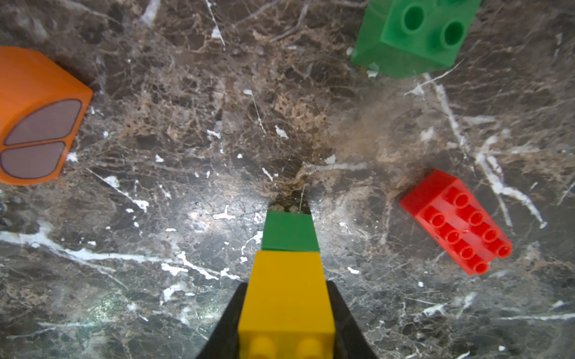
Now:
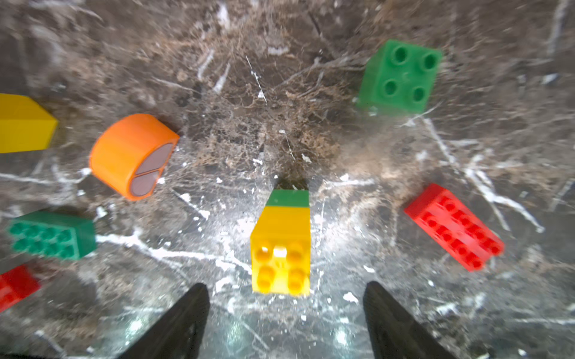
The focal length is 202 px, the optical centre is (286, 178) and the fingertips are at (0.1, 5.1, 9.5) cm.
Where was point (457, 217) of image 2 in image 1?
[467, 214]
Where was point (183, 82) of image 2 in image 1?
[91, 2]
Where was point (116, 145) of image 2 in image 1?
out of view
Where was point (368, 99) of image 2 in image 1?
[377, 38]
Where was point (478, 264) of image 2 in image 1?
[482, 267]
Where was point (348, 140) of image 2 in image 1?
[338, 109]
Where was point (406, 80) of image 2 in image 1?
[437, 8]
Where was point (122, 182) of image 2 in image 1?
out of view
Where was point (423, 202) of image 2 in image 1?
[425, 194]
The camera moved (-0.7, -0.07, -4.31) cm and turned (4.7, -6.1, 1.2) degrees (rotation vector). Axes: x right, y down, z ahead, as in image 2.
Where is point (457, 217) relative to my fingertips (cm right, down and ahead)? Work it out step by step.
In image 1: (467, 214)
Lens distortion: small
Without the rotation = (467, 214) rotated by (-4.7, 6.1, -1.2) degrees = (515, 232)
Disparity in x = 515 − 457 = 58 px
Pixels from centre = 515 − 286 = 229 px
Depth = (focal length × move right − pixels from centre × move ahead) ÷ disparity = (202 × (-0.7) − 229 × (-4.31)) ÷ 58 = (-141.4 − (-986.99)) ÷ 58 = 845.59 ÷ 58 = 14.6 cm
Right of the camera ≈ 12.4 cm
Down from the camera ≈ 2.6 cm
From the fingertips = (right, down, depth) − fingertips = (12.4, 2.6, 14.6) − (0.1, 5.1, 9.5) = (12.3, -2.5, 5.1) cm
Between the fingers? no
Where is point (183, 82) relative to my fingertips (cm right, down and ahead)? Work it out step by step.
In image 1: (91, 2)
Lens distortion: small
Without the rotation = (91, 2) rotated by (-4.7, 6.1, -1.2) degrees = (136, 46)
Disparity in x = 136 − 183 = -47 px
Pixels from centre = 136 − 286 = -150 px
Depth = (focal length × move right − pixels from centre × move ahead) ÷ disparity = (202 × (-0.7) − (-150) × (-4.31)) ÷ (-47) = (-141.4 − 646.5) ÷ (-47) = -787.9 ÷ (-47) = 16.8 cm
Right of the camera ≈ -8.6 cm
Down from the camera ≈ -7.5 cm
From the fingertips = (right, down, depth) − fingertips = (-8.6, -7.5, 16.8) − (0.1, 5.1, 9.5) = (-8.7, -12.6, 7.3) cm
Between the fingers? no
